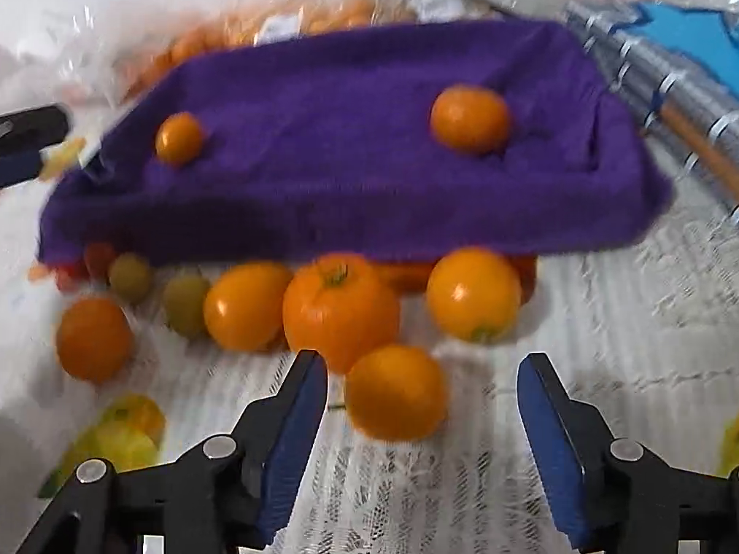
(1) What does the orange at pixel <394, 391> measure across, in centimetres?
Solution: 3.2 cm.
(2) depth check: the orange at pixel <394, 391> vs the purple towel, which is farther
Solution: The purple towel.
